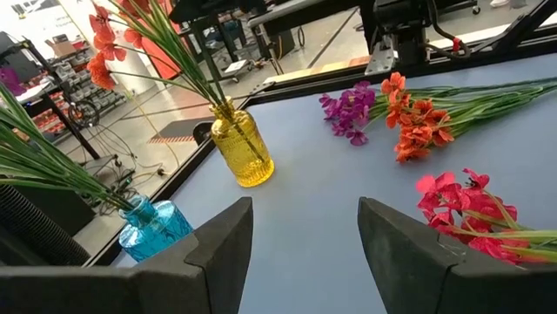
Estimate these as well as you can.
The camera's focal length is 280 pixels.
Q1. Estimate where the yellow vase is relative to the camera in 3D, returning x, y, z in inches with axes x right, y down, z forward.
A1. (-2.4, -1.5, 14.9)

